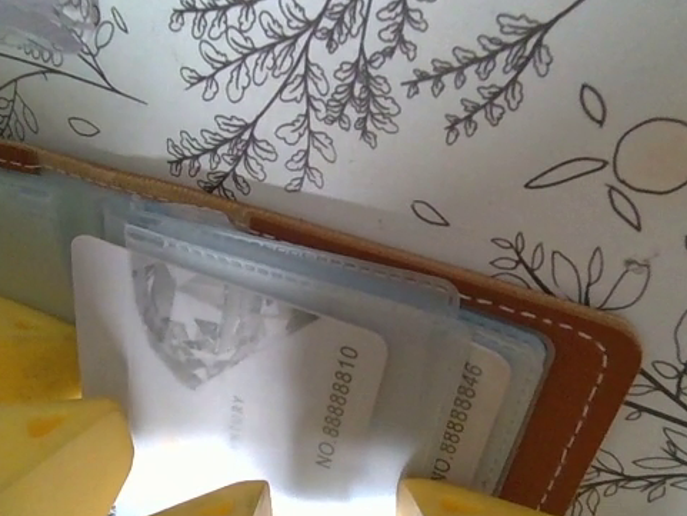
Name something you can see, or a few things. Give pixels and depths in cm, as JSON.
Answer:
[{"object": "credit cards", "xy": [327, 392], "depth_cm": 8.6}, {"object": "card holder", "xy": [556, 363], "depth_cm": 7.6}]

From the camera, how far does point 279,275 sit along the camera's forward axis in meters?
0.082

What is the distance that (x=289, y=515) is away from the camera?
0.324 ft

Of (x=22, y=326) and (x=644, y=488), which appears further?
(x=22, y=326)

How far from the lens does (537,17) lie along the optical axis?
64 mm

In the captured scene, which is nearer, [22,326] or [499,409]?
[499,409]

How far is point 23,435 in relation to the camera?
3.12 inches

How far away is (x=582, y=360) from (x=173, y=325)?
62 mm

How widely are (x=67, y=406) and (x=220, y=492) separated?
30mm

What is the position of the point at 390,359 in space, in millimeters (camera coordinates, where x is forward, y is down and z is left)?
(80, 15, -7)

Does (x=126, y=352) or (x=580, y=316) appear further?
(x=126, y=352)

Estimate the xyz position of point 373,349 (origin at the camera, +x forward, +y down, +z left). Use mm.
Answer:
(81, 13, -4)

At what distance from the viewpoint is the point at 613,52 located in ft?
0.206

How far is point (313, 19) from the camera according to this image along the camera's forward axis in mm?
74

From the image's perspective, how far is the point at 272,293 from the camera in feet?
0.272

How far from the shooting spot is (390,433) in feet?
0.280

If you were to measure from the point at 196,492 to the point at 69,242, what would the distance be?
0.053m
